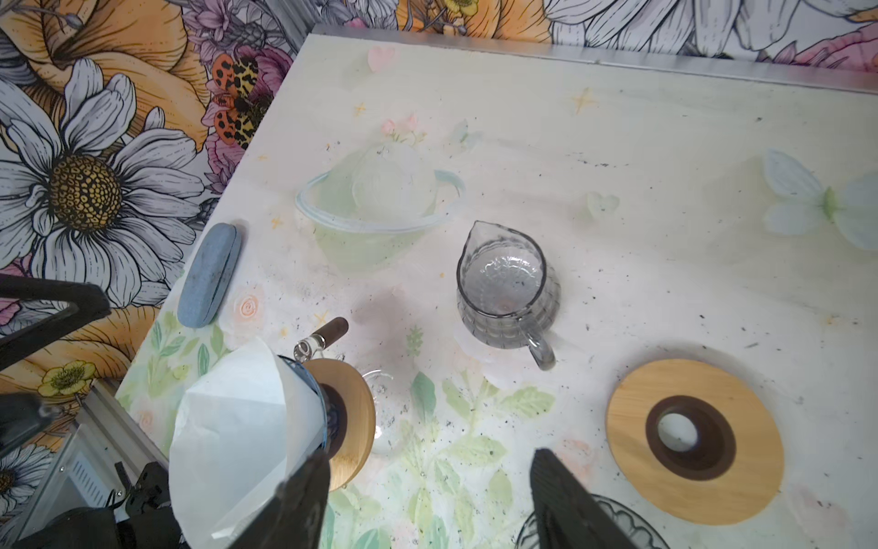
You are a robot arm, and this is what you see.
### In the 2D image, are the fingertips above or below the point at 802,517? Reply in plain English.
In the 2D image, the fingertips are above the point at 802,517.

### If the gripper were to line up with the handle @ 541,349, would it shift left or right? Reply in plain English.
To reach the handle @ 541,349, the hand has to go right.

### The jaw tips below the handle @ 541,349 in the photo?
Yes.

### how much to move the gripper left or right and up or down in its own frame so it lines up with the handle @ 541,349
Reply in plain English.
In gripper coordinates, pointing the fingers straight at the handle @ 541,349 calls for a shift of 9.4 cm to the right and 6.9 cm down.

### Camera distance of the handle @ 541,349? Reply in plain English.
As far as I can tell, the handle @ 541,349 is 25.5 cm from the camera.

